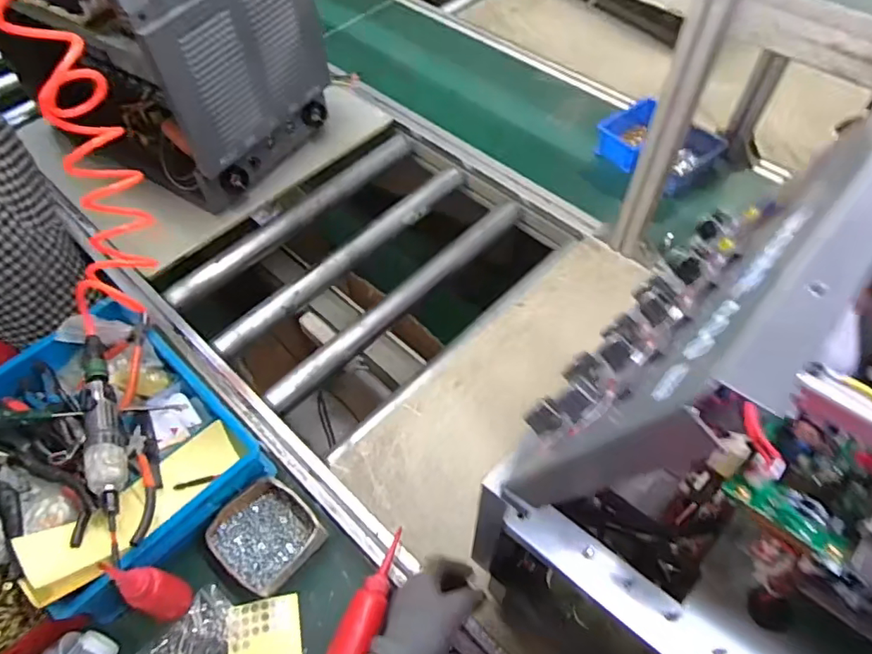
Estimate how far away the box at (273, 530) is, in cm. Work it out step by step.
Edges: (300, 497), (228, 575)
Physical size across the line of sight ~ 13.2 cm
Apparent size = sqrt((300 - 228)**2 + (575 - 497)**2) = 106 px
Focal length ~ 540 px
Distance = focal length * physical size / apparent size = 540 * 13.2 / 106 = 67.2 cm
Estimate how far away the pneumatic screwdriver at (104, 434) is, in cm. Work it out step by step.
Edges: (88, 336), (117, 559)
Physical size across the line of sight ~ 27.7 cm
Apparent size = sqrt((117 - 88)**2 + (559 - 336)**2) = 225 px
Distance = focal length * physical size / apparent size = 540 * 27.7 / 225 = 66.5 cm
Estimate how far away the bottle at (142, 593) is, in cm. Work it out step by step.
Edges: (101, 566), (189, 608)
Physical size across the line of sight ~ 11.0 cm
Apparent size = sqrt((189 - 101)**2 + (608 - 566)**2) = 98 px
Distance = focal length * physical size / apparent size = 540 * 11.0 / 98 = 60.6 cm
